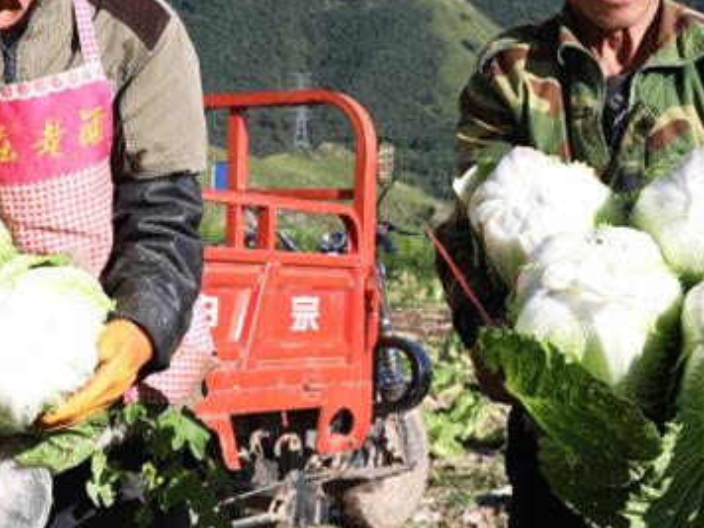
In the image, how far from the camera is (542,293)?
7.29 ft

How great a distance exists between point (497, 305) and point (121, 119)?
2.81ft

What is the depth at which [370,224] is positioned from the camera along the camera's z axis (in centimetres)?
606

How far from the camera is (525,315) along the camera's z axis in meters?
2.24

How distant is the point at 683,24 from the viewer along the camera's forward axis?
2.76 m

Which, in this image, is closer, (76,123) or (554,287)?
(554,287)

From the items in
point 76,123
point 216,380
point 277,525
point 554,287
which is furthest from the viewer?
point 277,525

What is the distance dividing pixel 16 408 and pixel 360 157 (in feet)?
12.5

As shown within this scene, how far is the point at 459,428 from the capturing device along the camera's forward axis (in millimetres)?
8829

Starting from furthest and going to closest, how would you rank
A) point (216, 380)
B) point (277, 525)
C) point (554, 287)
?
point (277, 525)
point (216, 380)
point (554, 287)

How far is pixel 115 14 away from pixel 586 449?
1302 mm

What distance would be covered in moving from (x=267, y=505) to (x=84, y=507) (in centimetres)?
287

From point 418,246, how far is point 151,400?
17797 mm

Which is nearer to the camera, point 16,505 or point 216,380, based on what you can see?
point 16,505

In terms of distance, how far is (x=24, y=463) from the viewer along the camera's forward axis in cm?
246

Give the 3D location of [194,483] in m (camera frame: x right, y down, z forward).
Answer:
(-0.31, 0.44, 2.72)

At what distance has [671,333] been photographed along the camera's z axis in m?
2.22

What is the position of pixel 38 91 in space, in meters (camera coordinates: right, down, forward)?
(-0.62, -0.34, 2.66)

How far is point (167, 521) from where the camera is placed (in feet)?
9.91

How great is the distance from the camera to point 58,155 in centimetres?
269

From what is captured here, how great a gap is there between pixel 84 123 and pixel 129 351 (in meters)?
0.50

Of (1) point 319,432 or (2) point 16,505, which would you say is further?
(1) point 319,432

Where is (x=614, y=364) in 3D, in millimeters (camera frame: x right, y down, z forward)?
(420, 161, 2188)
